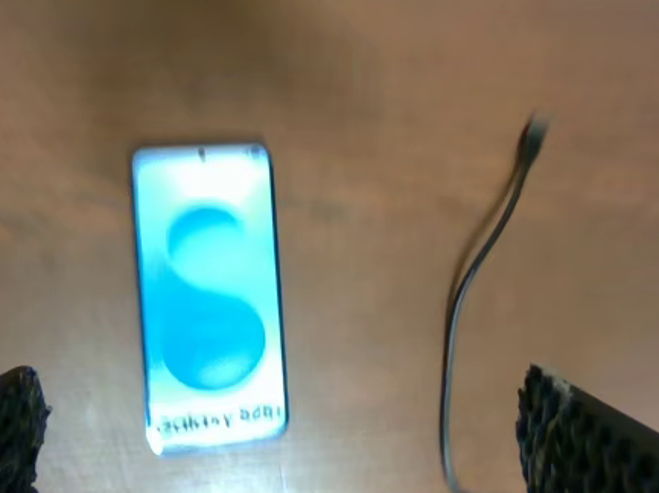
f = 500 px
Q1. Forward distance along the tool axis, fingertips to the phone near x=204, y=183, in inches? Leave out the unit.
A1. 6.9

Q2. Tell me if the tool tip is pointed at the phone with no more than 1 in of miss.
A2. No

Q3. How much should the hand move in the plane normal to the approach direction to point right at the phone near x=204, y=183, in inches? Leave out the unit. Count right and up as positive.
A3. [-1.8, -0.9]

